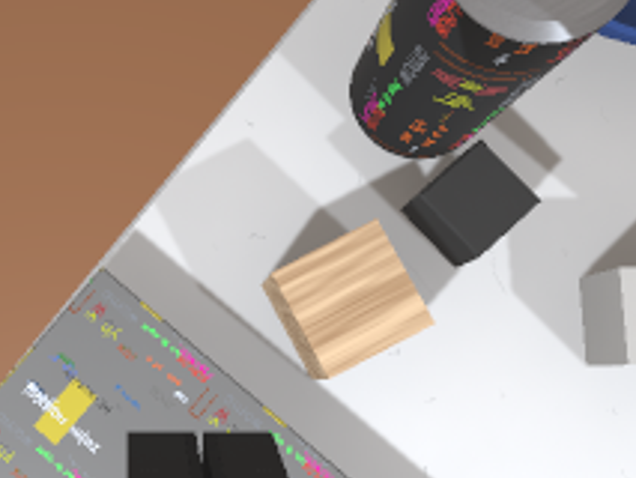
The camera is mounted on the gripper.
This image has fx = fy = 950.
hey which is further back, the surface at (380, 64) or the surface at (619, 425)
surface at (619, 425)
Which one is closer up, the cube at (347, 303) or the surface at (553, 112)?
cube at (347, 303)
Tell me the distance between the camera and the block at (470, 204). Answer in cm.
35.3
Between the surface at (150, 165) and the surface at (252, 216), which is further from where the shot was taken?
surface at (150, 165)
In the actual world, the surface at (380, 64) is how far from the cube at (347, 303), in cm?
8.1
